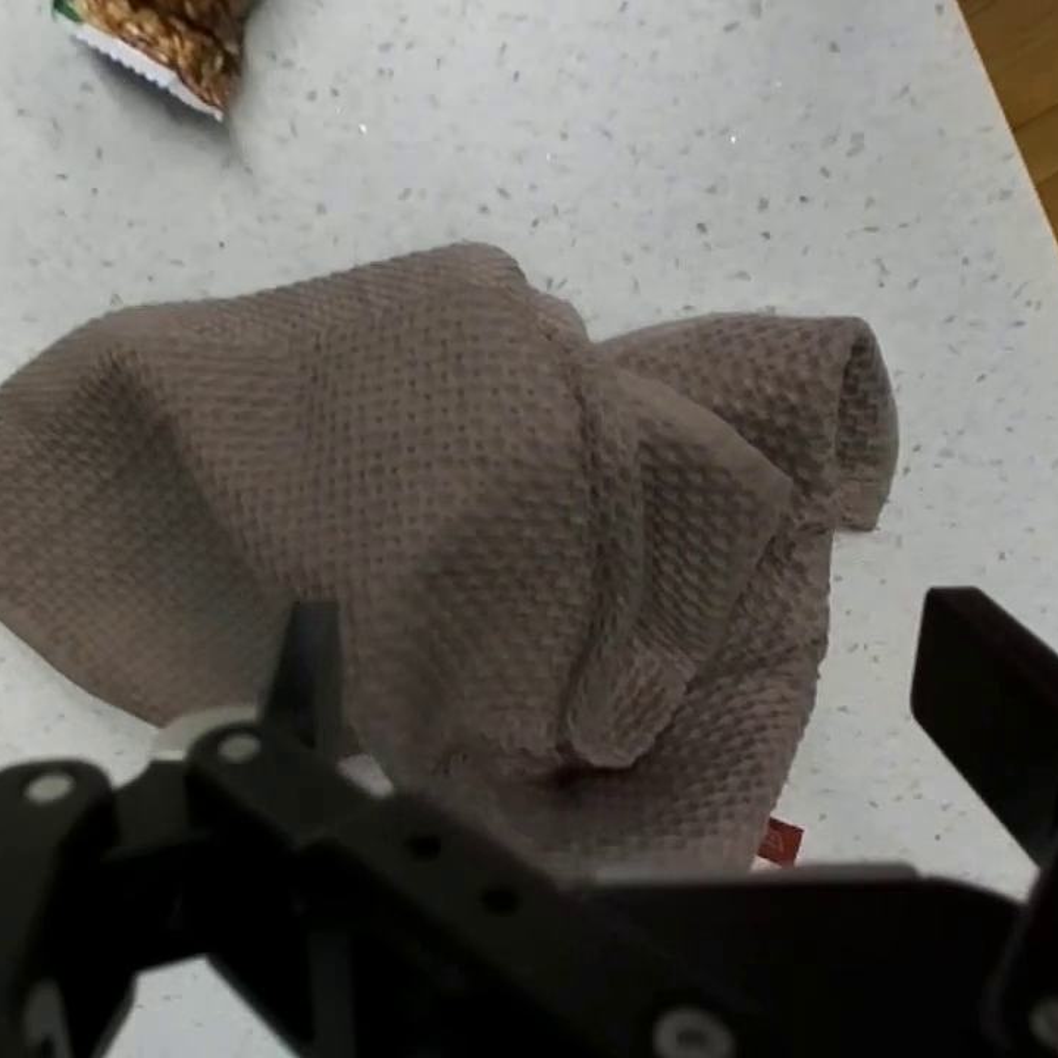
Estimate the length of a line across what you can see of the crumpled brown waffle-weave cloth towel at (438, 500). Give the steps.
True size: about 22.3 cm
Endpoints: (32, 358), (828, 637)
Size in pixels = sqrt((828 - 32)^2 + (637 - 358)^2) = 843 px
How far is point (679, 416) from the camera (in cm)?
25.0
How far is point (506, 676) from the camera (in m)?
0.27
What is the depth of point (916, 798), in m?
0.33
